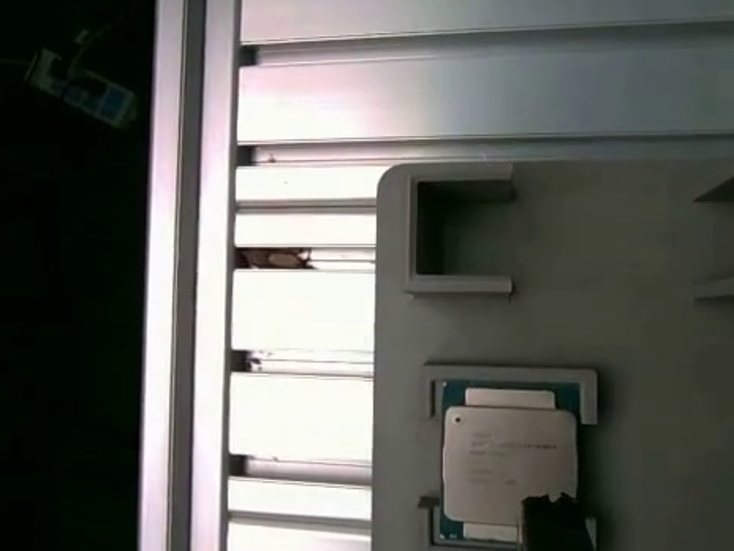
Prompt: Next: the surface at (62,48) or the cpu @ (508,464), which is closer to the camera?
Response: cpu @ (508,464)

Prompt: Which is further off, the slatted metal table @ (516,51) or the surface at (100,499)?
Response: surface at (100,499)

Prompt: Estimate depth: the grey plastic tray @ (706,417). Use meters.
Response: 0.199

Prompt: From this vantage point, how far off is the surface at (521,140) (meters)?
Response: 0.225

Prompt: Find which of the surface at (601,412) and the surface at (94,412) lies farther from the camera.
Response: surface at (94,412)

